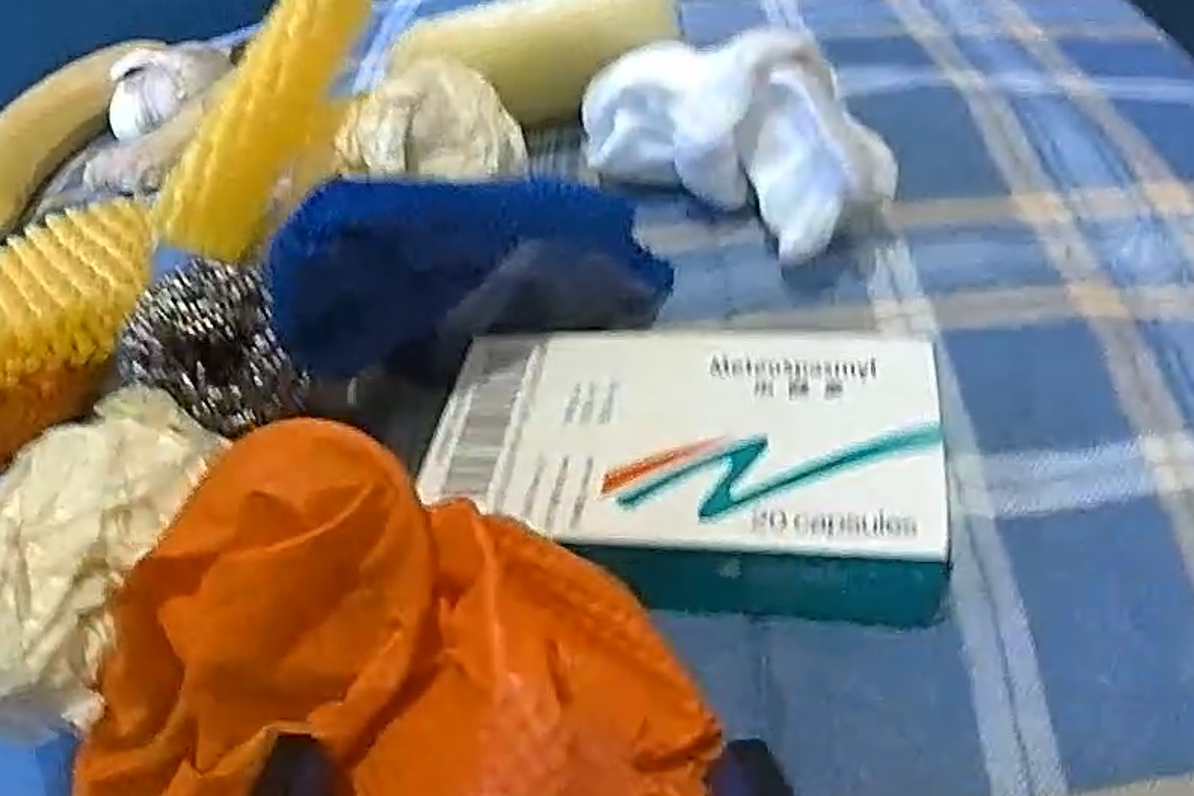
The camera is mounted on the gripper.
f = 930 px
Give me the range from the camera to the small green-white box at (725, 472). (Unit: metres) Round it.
About 0.15 m from the camera.

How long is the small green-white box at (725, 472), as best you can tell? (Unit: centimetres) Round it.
I'd say 9 cm.

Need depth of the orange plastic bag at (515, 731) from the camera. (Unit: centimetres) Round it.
Looks like 10 cm.

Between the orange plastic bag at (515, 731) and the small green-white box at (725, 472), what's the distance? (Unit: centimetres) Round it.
Best guess: 6 cm.

